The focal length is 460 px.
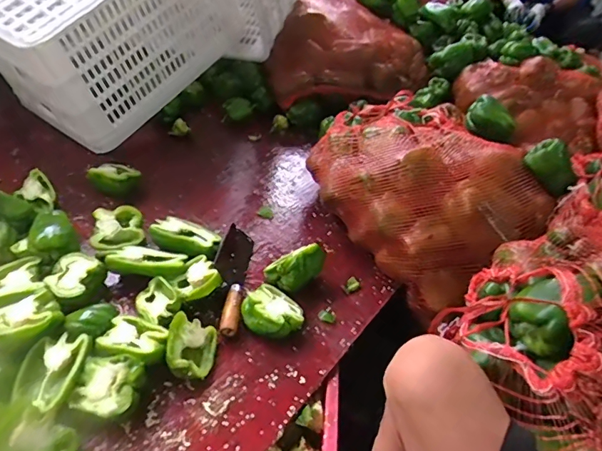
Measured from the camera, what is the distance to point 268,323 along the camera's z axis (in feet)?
2.240

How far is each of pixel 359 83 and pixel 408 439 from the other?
36.00 inches

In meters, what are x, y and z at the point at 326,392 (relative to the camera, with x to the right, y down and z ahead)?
(0.036, 0.239, 0.656)

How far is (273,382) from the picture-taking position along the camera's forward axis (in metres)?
0.651

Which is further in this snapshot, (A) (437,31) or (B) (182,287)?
(A) (437,31)

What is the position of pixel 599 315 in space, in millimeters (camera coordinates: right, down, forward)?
(321, 96, 491)

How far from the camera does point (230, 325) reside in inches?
26.99

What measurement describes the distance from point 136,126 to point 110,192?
0.800ft

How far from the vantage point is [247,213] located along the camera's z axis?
0.913 m

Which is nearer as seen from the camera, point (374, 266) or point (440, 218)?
point (440, 218)

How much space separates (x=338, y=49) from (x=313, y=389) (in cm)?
88.8

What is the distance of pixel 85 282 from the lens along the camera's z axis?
69.9cm

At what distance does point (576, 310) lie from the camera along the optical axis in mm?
500

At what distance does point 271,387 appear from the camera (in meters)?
0.645

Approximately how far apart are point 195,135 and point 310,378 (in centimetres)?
66.9

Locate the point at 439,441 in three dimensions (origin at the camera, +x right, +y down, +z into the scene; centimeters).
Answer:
(13.2, 20.6, 43.8)

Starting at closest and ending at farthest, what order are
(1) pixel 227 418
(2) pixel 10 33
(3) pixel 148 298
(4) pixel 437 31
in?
(1) pixel 227 418, (3) pixel 148 298, (2) pixel 10 33, (4) pixel 437 31

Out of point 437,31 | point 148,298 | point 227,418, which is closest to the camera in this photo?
point 227,418

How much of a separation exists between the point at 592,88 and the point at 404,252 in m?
0.952

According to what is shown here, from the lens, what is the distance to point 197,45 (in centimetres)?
107.3

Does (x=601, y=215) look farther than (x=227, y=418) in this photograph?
Yes

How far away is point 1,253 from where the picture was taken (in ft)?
2.463

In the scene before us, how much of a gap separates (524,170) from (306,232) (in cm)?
40.8
